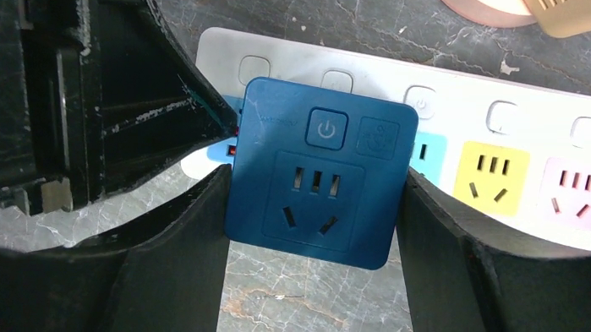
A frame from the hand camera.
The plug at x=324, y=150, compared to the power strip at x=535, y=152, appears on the left side in the image.
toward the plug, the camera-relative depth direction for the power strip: closer
